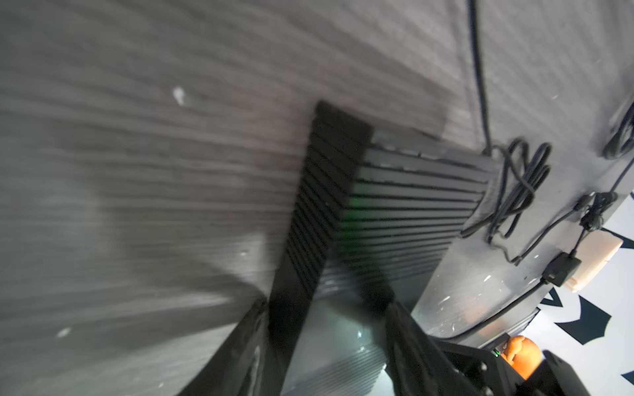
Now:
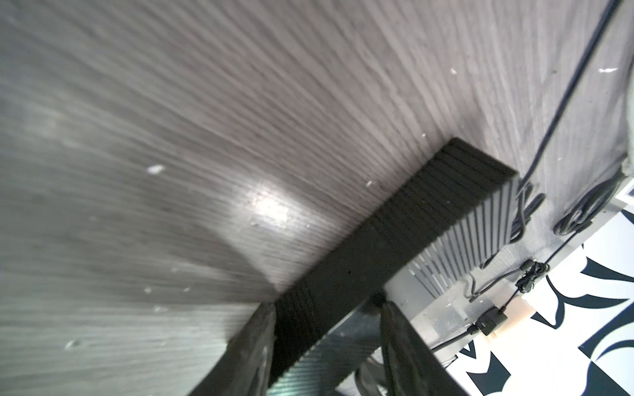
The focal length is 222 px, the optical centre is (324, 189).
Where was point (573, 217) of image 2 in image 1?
[623, 135]
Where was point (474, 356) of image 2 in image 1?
[559, 305]
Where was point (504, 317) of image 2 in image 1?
[577, 261]
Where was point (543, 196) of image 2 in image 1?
[547, 145]
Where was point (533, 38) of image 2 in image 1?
[412, 30]
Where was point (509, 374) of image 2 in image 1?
[609, 316]
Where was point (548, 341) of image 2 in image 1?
out of view
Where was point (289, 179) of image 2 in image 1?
[199, 278]
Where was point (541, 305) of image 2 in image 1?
[631, 231]
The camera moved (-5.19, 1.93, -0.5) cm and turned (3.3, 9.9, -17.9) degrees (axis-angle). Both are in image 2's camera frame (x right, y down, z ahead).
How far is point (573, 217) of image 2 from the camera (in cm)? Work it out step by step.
Match in image 1: (623, 135)
Lens distortion: small
Corrected for the turn = (623, 135) rotated by (-3.3, -9.9, 17.9) degrees = (535, 228)
Parallax in x = 535 - 573 = -38 px
Pixels from centre = 535 - 324 = 211 px
Depth = (focal length · move right - pixels from centre · move ahead) / parallax = (222 · (-5.19) - 211 · (-0.5)) / (-38) = (-1152.18 - (-105.5)) / (-38) = -1046.68 / (-38) = 27.5 cm
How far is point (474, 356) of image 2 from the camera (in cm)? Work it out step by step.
Match in image 1: (559, 305)
Lens distortion: small, but non-square pixels can throw off triangulation
Depth by eye ≈ 66.6 cm
